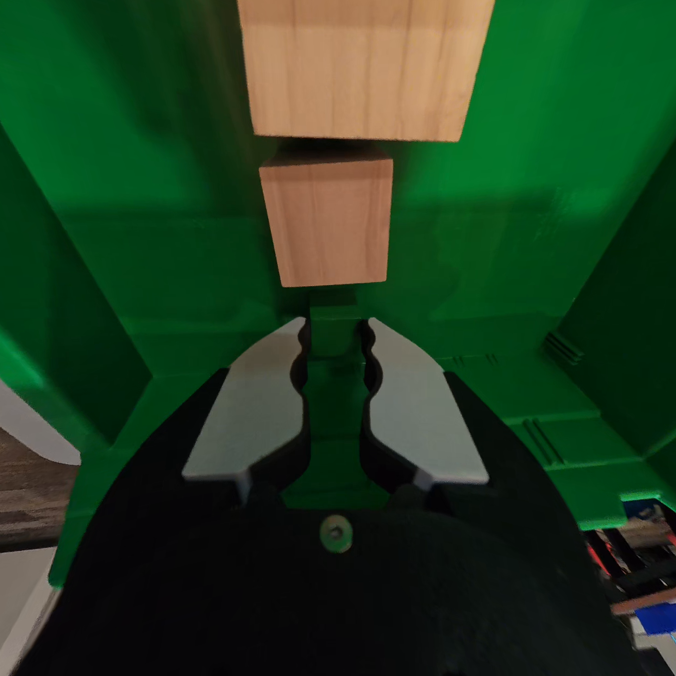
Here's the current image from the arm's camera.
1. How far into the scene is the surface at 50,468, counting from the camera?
1449 mm.
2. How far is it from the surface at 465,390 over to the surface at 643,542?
5384 mm.
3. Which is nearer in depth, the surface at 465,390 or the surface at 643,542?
The surface at 465,390.
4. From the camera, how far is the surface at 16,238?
103 mm.
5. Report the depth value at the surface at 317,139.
102 mm.
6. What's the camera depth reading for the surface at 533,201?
132 mm.
